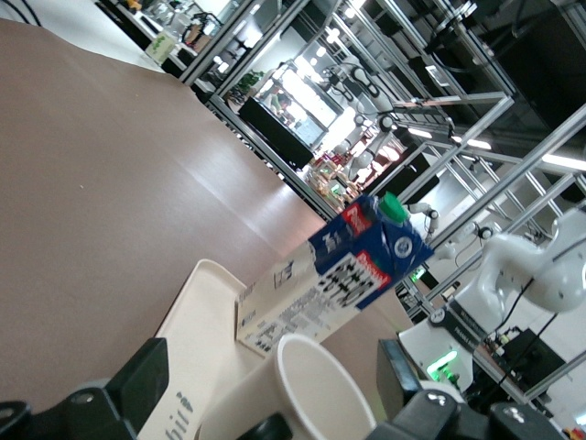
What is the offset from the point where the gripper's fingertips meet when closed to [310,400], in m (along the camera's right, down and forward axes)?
(0.022, 0.070, 0.102)

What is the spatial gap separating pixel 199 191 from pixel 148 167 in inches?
4.15

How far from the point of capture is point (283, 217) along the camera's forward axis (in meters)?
0.954

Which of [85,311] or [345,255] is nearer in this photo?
[85,311]

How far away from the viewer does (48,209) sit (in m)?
0.299

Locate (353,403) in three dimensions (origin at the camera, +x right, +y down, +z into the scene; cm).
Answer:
(4.3, 13.3, 26.1)

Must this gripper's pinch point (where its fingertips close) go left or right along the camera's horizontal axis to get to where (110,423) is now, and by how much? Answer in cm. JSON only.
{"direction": "left", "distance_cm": 3.6}

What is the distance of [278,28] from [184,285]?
1.663 metres

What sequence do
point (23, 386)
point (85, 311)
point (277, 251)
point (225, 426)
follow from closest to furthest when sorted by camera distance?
1. point (23, 386)
2. point (225, 426)
3. point (85, 311)
4. point (277, 251)

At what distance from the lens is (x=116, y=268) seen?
0.311 meters

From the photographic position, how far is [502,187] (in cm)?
165.0

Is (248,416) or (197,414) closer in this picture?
(248,416)

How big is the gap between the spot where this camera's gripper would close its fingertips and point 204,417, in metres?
0.137

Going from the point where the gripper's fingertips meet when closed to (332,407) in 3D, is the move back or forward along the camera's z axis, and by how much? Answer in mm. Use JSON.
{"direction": "forward", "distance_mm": 98}

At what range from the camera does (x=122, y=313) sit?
0.276 metres

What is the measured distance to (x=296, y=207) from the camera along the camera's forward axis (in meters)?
1.222

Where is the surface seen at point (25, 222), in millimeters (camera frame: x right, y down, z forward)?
(-209, -1, 271)

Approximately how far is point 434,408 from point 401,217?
0.852 feet

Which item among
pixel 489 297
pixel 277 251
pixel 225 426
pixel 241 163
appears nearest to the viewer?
pixel 225 426

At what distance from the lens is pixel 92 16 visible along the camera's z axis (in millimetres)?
1033

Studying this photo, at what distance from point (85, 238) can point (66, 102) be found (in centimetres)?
28.1

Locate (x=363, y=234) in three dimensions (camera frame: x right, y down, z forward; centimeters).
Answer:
(6.3, 1.0, 33.1)

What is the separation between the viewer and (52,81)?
49.7 cm

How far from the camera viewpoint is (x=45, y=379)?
199 millimetres

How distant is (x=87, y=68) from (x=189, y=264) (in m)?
0.492

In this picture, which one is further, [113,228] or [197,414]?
[113,228]

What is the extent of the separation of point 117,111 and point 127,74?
0.302 metres
